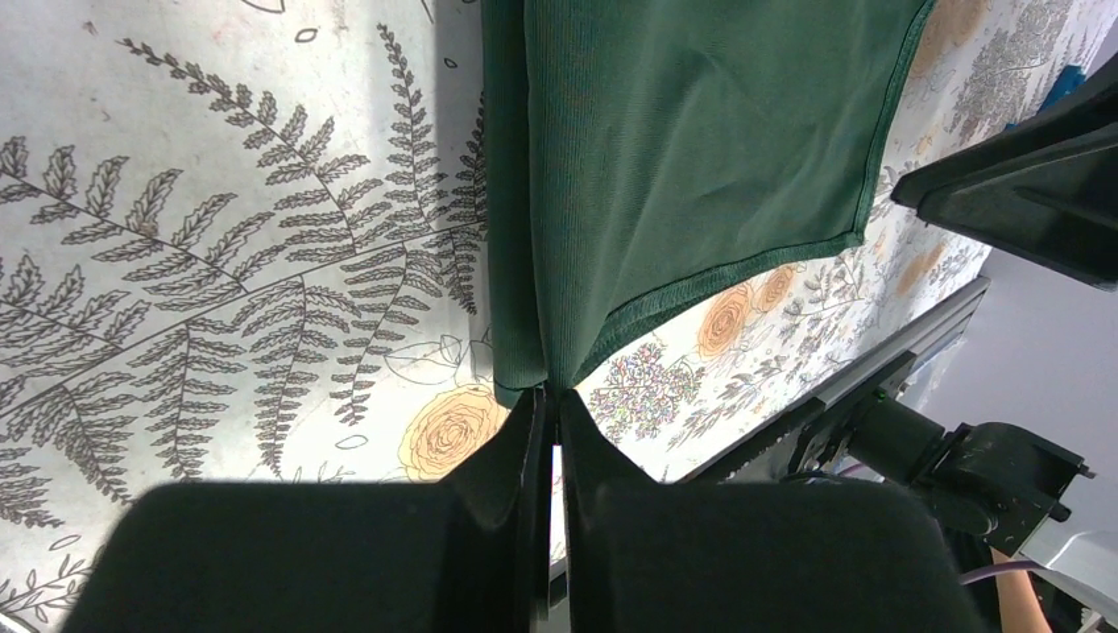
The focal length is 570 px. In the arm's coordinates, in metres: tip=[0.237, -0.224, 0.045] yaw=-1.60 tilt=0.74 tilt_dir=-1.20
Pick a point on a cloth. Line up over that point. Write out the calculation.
Cloth: at (688, 118)
Going straight down, the gripper lands at: (479, 334)
Offset right in the picture: about 0.079 m
Offset up in the picture: about 0.051 m
Picture right, in the arm's axes = (cos(yaw), sin(yaw)) = (cos(-1.60), sin(-1.60)) = (-0.029, -1.000)
Picture up, in the arm's axes = (-sin(yaw), cos(yaw)) = (1.000, -0.029)
Move = offset right * picture right + offset up * picture up = 0.079 * (-0.029, -1.000) + 0.051 * (1.000, -0.029) = (0.049, -0.080) m
Goal = tip + move = (0.237, -0.224) + (0.049, -0.080) = (0.286, -0.304) m
Distance to move = sqrt(0.049^2 + (-0.080)^2) = 0.094 m
Lined up before the move (within 0.02 m)? 0.094 >= 0.02, so no
